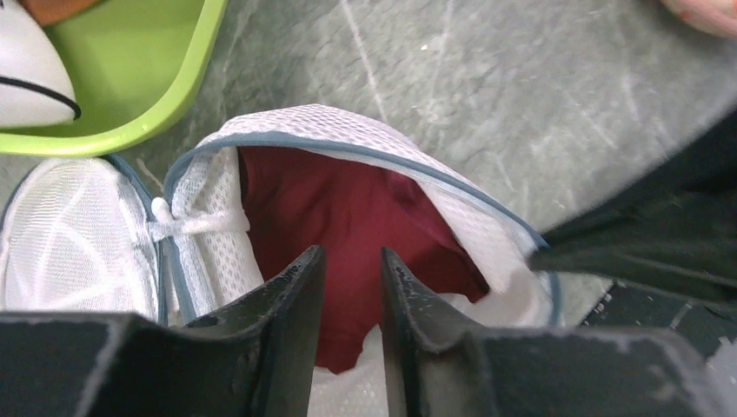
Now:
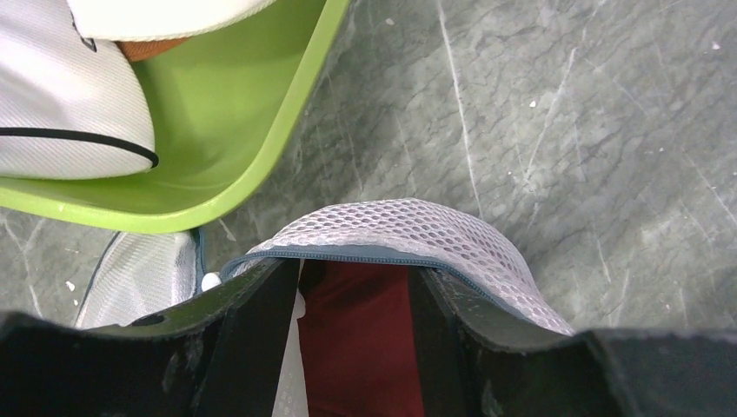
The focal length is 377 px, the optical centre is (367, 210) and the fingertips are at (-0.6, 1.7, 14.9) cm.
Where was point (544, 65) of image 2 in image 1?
[428, 15]
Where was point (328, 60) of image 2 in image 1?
[238, 19]
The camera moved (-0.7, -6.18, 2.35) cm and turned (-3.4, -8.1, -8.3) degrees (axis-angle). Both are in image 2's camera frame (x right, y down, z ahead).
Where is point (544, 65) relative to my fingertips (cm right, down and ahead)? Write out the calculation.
In image 1: (428, 15)
Lens distortion: small
Corrected for the turn = (428, 15) rotated by (3.4, 8.1, 8.3) degrees = (519, -7)
Parallax in y = -7 - 65 = -72 px
Pixels from centre = -7 - 210 = -217 px
Depth = (focal length * move down - pixels from centre * move ahead) / parallax = (377 * (-6.18) - (-217) * 2.35) / (-72) = (-2329.86 - (-509.95)) / (-72) = -1819.91 / (-72) = 25.3 cm
Right of the camera ~ 12.0 cm
Down from the camera ~ -9.9 cm
From the fingertips = (right, down, depth) - fingertips = (12.0, -9.9, 25.3) - (-0.6, 1.7, 14.9) = (12.6, -11.6, 10.4) cm
Between the fingers? no
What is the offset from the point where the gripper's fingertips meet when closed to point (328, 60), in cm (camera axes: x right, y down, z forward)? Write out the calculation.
In image 1: (238, 19)
Lens distortion: small
Corrected for the turn = (238, 19) rotated by (3.4, 8.1, 8.3) degrees = (322, -16)
Parallax in y = -16 - 60 = -76 px
Pixels from centre = -16 - 210 = -226 px
Depth = (focal length * move down - pixels from centre * move ahead) / parallax = (377 * (-6.18) - (-226) * 2.35) / (-76) = (-2329.86 - (-531.1)) / (-76) = -1798.76 / (-76) = 23.7 cm
Right of the camera = (x - centre x) * depth / focal length = (328 - 367) * 23.7 / 377 = -2.5 cm
Down from the camera = (y - centre y) * depth / focal length = (60 - 210) * 23.7 / 377 = -9.4 cm
From the fingertips = (right, down, depth) - fingertips = (-2.5, -9.4, 23.7) - (-0.6, 1.7, 14.9) = (-1.9, -11.1, 8.8) cm
Between the fingers? no
